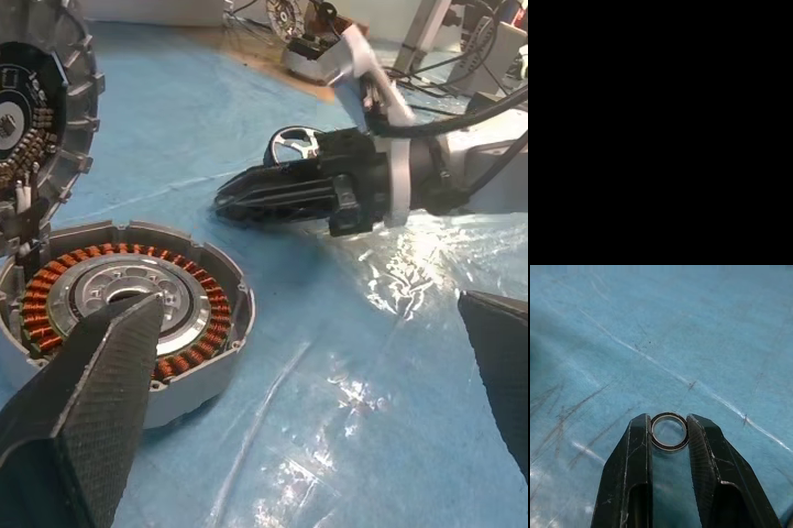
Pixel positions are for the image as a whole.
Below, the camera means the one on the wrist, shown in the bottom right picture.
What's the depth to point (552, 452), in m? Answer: roughly 0.101 metres
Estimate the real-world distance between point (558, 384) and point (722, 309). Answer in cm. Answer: roughly 15.7 centimetres
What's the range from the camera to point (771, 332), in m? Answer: roughly 0.190 metres
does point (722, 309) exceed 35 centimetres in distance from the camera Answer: no
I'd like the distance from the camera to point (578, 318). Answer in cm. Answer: roughly 16.4 centimetres
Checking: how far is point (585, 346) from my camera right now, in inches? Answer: roughly 5.8 inches
